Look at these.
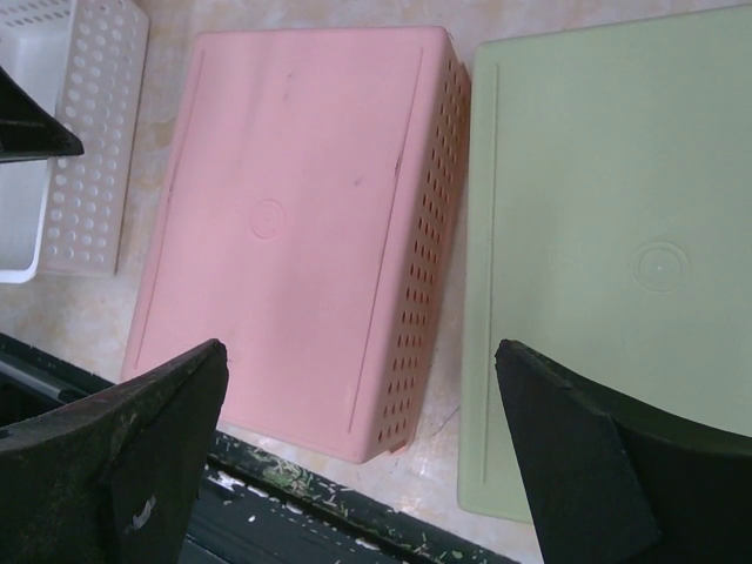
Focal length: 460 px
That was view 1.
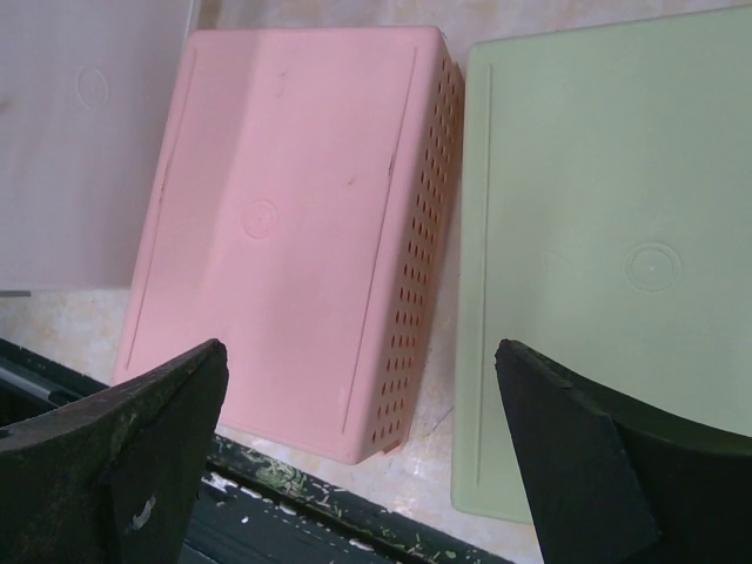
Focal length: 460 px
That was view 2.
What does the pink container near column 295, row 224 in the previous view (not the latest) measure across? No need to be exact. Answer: Approximately 0.21 m.
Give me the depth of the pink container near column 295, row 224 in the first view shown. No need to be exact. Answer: Approximately 0.29 m.
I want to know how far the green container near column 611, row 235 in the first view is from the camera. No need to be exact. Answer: Approximately 0.23 m.
